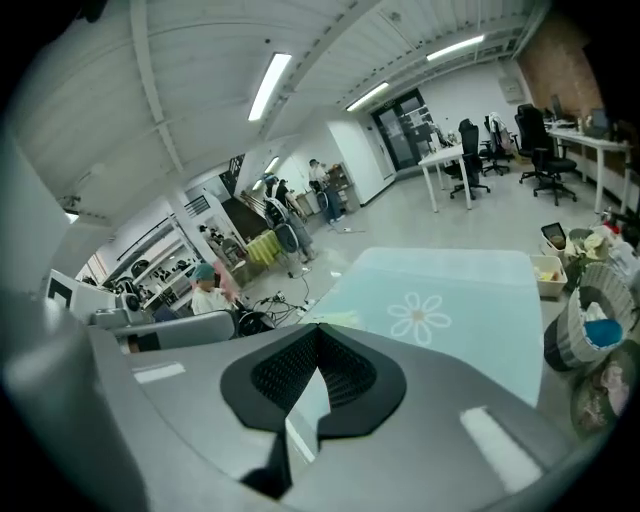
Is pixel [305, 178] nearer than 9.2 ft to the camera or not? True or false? false
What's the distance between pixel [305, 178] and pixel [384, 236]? ~11.5 ft
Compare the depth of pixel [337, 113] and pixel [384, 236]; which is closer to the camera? pixel [384, 236]
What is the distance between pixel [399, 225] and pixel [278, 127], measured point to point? ~11.5 ft
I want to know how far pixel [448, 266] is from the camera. ~1.2 ft
